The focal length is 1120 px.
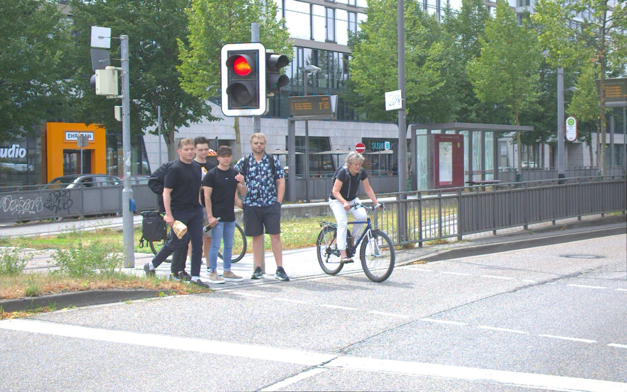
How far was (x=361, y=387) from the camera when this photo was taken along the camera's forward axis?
7.66 metres

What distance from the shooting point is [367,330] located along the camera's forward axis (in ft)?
33.9

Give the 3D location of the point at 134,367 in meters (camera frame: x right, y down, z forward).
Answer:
(-1.29, 1.27, 8.16)

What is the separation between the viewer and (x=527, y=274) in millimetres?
15817

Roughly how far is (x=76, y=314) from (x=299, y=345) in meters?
2.61

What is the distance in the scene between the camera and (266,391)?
7395 mm

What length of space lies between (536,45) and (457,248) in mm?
33514

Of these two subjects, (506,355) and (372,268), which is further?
(372,268)

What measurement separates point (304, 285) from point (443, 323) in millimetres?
3496

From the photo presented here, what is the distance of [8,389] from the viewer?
7310mm

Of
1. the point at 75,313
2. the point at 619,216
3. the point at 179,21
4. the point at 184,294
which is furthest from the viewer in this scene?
the point at 179,21

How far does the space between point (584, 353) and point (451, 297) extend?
12.4ft

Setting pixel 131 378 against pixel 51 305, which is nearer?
pixel 131 378

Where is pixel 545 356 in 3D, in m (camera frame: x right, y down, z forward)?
(1.91, 1.33, 9.10)

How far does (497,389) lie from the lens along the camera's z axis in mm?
7679

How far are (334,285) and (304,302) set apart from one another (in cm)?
181

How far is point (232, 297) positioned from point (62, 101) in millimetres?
31044

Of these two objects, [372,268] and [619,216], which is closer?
[372,268]

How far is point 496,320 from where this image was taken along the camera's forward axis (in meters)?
11.2

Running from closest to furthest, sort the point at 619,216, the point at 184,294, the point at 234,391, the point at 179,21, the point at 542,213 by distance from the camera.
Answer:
the point at 234,391 < the point at 184,294 < the point at 542,213 < the point at 619,216 < the point at 179,21

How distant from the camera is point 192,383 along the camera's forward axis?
764cm

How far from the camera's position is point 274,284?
1408cm

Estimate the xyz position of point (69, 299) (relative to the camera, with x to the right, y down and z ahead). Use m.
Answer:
(-2.45, 1.07, 11.31)
